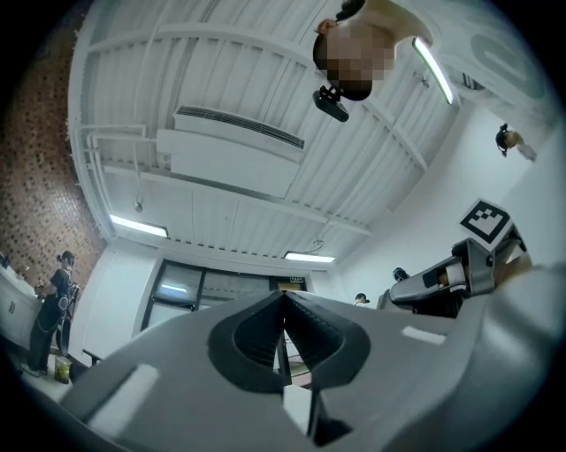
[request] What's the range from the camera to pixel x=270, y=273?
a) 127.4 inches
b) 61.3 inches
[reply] a)
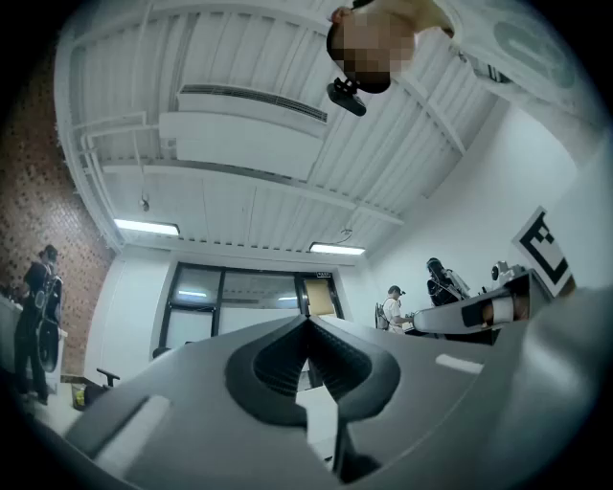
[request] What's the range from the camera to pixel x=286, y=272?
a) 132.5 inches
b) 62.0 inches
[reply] a)
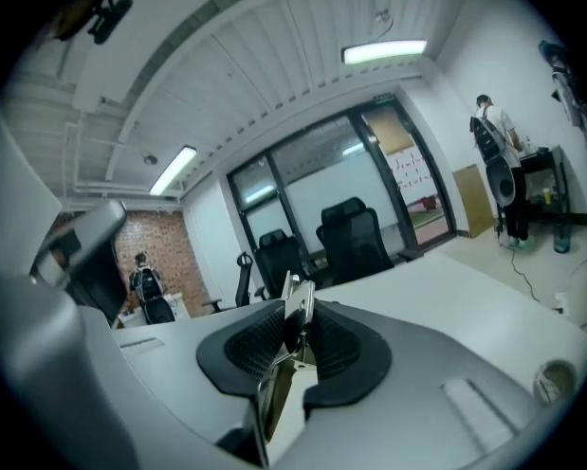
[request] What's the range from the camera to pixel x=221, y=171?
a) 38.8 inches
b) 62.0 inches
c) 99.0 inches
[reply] c)
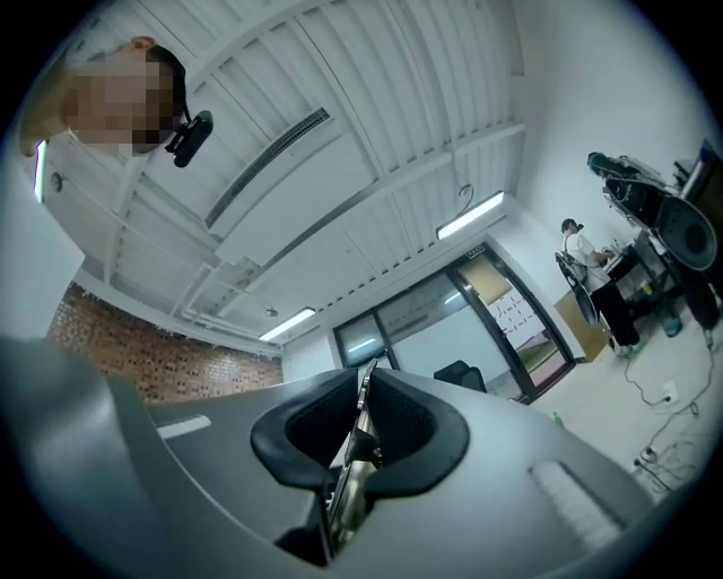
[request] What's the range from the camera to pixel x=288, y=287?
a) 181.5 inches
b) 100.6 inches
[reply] b)
